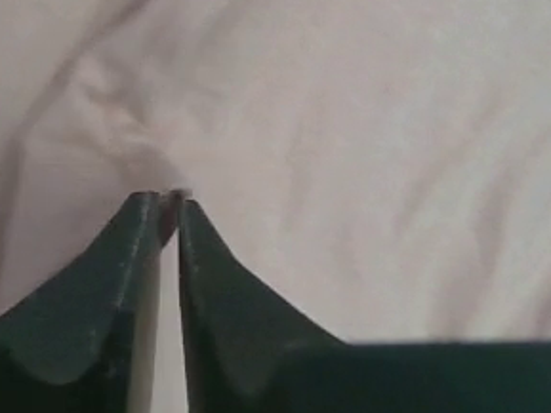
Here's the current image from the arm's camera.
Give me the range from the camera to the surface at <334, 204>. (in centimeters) About 22.1 centimeters.
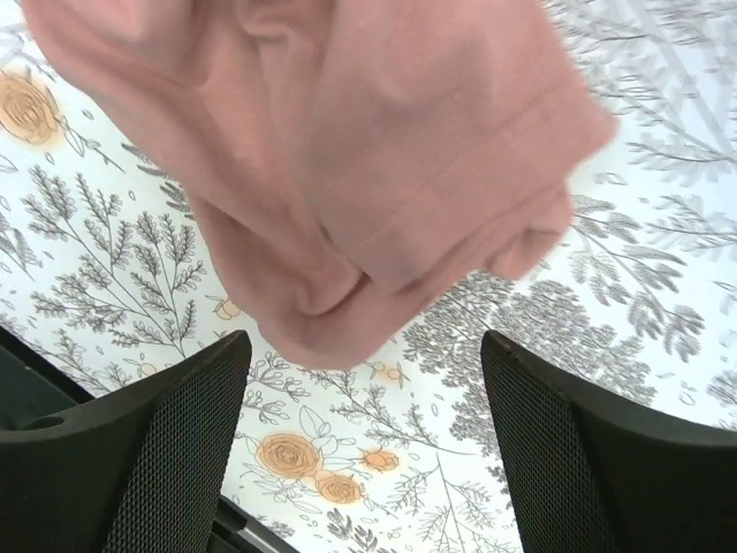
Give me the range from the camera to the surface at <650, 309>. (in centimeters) About 20.8 centimeters.
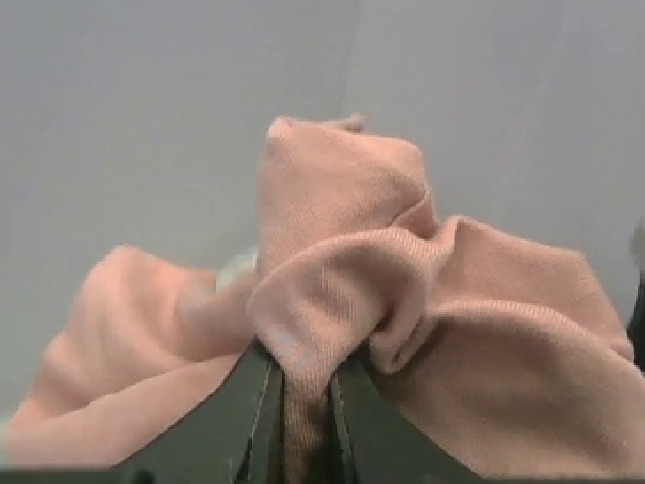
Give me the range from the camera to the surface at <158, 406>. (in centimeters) About 13.4 centimeters.
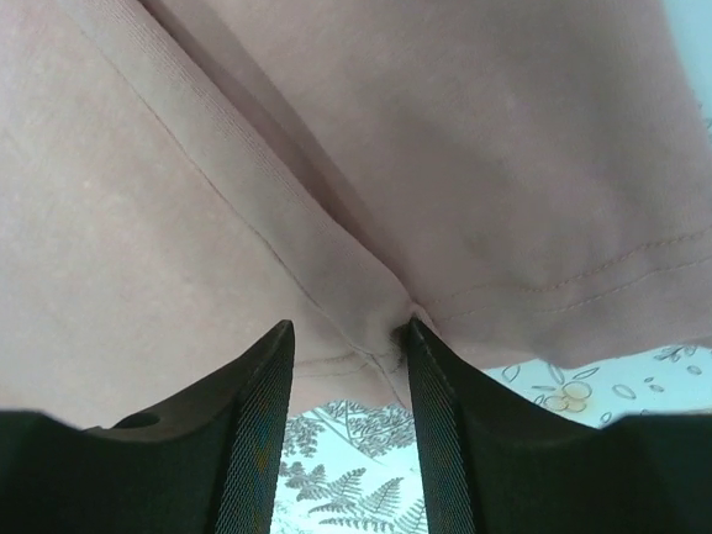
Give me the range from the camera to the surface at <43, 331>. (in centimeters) About 21.1 centimeters.
